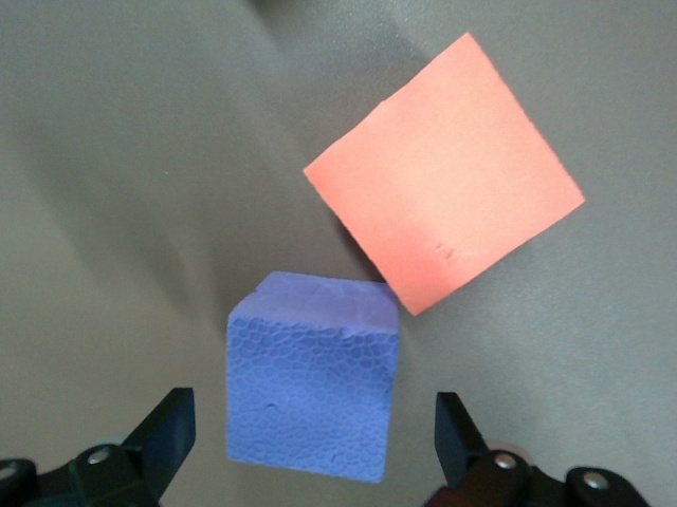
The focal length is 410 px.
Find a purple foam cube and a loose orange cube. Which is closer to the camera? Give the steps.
Purple foam cube: at (314, 390), depth ≈ 14.1 cm
Loose orange cube: at (444, 170), depth ≈ 12.1 cm
Depths: 12.1 < 14.1
Closer to the camera: loose orange cube
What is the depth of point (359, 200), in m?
0.126
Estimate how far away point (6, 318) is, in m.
0.219
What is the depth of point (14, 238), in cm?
20.8
